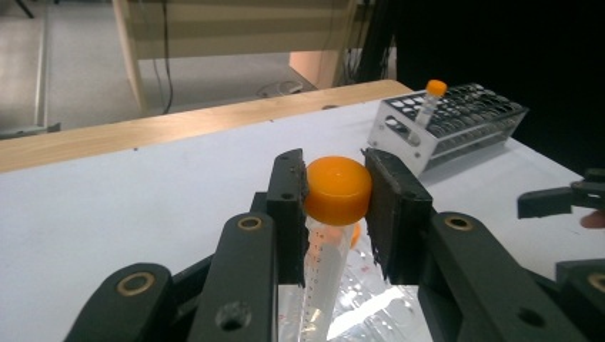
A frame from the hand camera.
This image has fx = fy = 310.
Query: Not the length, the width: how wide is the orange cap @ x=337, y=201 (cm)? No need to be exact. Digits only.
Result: 2
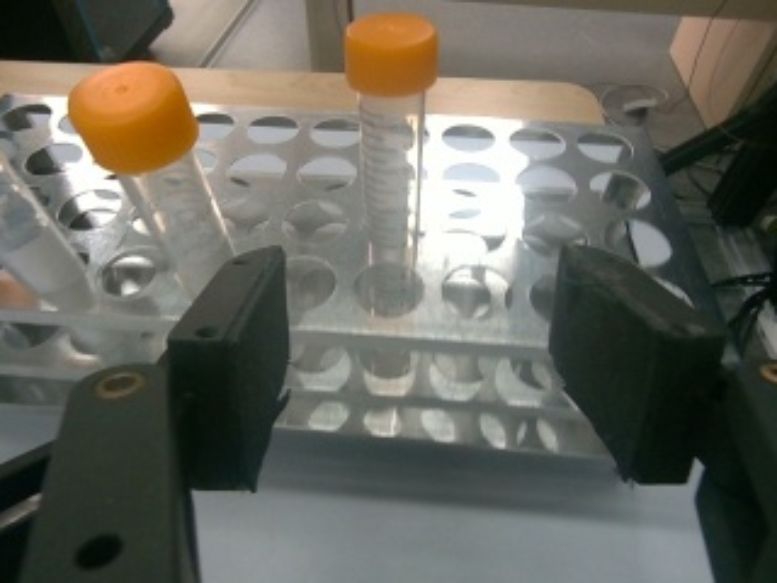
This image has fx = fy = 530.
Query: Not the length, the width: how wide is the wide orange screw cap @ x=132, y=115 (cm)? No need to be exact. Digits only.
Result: 2
